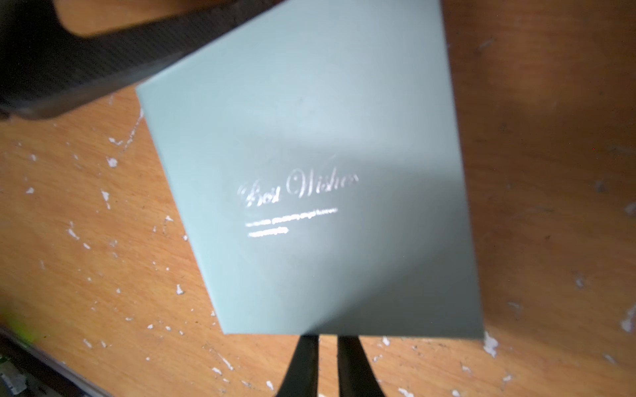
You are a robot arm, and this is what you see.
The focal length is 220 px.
Q1. the depth at the spot at (x=265, y=68)?
A1. About 67 mm.

Q2. Guess how far the spot at (x=542, y=96) is from the lens.
A2. About 72 mm.

Q3. What's the distance from my viewpoint to the spot at (x=105, y=232)?
A3. About 158 mm.

Q4. Estimate depth: the spot at (x=237, y=383).
A4. About 154 mm.

Q5. Measured from the camera, is the spot at (x=537, y=121) farther than the spot at (x=145, y=326)?
A5. Nope.

